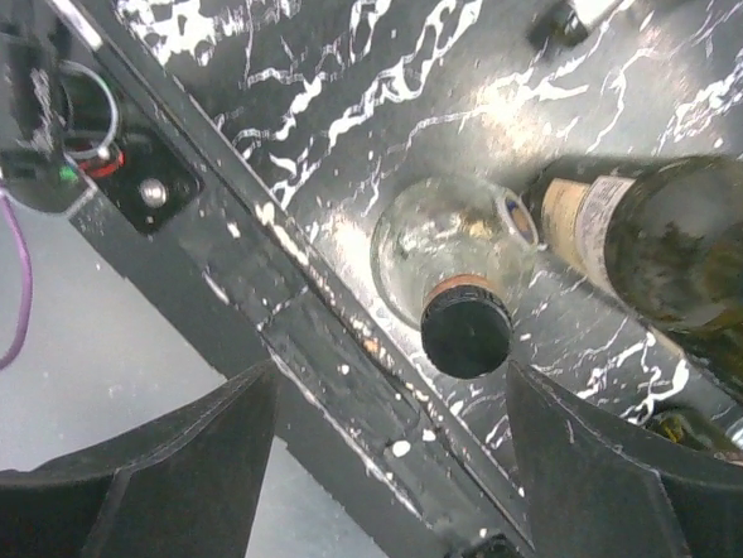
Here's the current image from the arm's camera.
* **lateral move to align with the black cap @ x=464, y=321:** Right by 0.022 m.
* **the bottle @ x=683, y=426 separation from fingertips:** 0.347 m.
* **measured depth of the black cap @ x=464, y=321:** 0.147 m.
